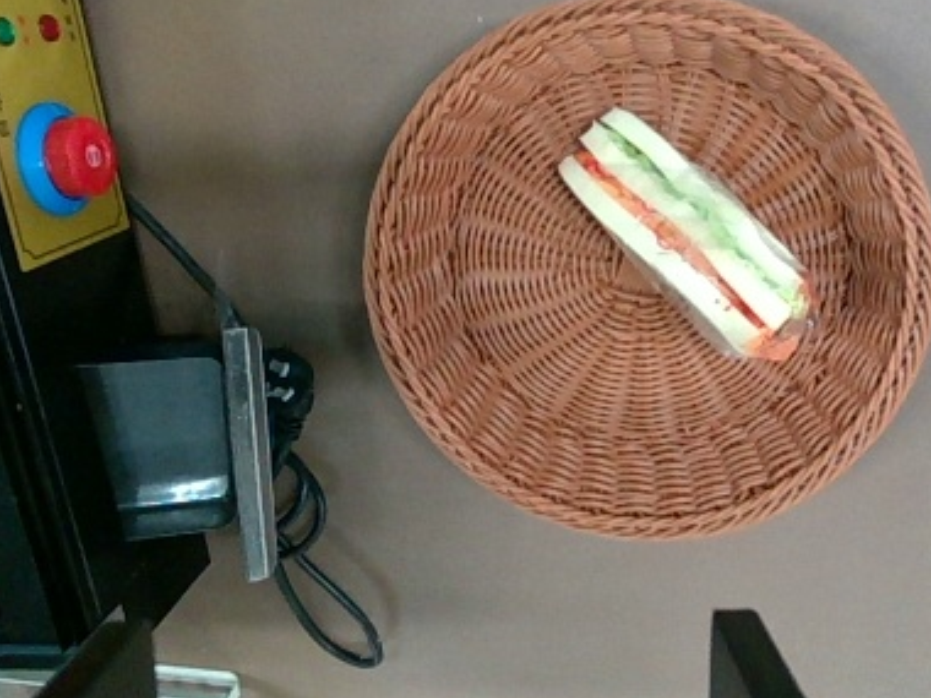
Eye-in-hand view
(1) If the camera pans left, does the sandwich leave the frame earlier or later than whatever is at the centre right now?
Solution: earlier
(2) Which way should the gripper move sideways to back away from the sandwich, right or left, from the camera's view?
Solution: left
